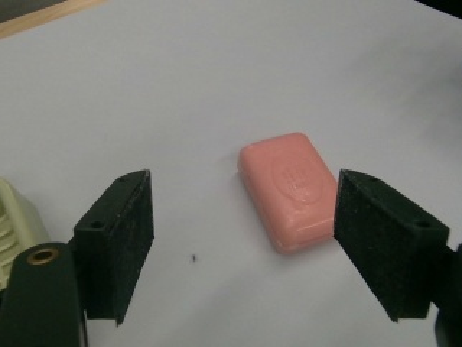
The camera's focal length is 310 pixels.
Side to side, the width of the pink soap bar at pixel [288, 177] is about 5.4 cm.
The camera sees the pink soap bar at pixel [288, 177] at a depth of 20.5 cm.
